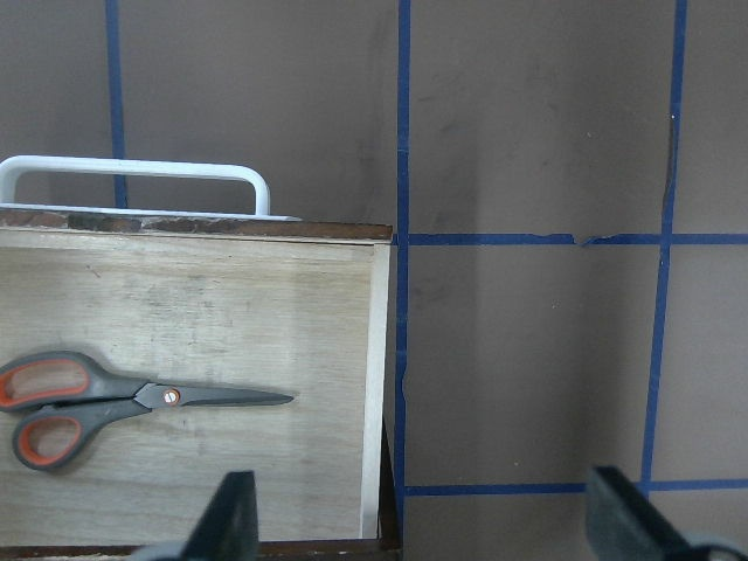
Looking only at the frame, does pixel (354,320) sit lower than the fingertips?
No.
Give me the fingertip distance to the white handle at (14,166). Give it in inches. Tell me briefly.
About 12.3 inches from the white handle at (14,166).
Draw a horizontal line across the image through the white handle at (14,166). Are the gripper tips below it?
Yes.
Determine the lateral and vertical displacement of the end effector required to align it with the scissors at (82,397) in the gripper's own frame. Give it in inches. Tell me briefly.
The gripper should go 8.2 inches left and 1.5 inches down.
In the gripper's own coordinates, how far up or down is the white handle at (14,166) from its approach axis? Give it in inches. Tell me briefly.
Go 4.4 inches up.
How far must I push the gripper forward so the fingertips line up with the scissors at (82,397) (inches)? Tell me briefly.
That'd be 7.8 inches.
